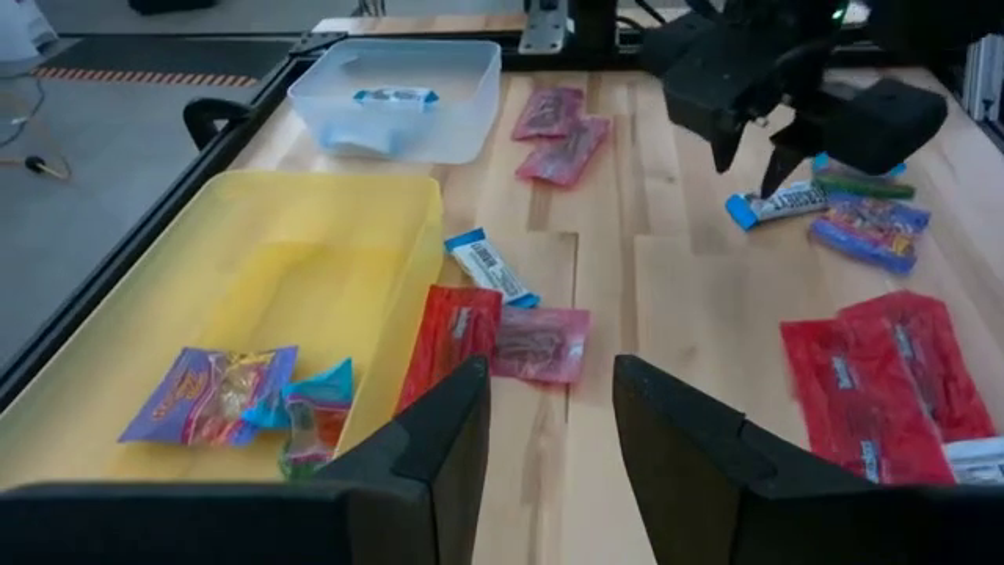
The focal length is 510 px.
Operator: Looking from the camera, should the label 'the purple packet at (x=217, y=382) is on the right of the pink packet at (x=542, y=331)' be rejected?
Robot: yes
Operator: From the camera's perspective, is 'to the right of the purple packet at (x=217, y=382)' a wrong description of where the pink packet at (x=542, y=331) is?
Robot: no
